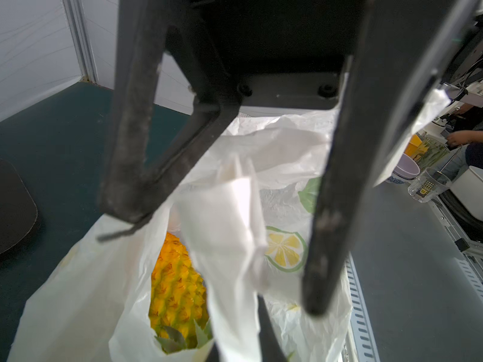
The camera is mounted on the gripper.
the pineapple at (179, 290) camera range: 241 mm.
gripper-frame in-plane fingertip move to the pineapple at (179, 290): 78 mm to the left, 136 mm down.
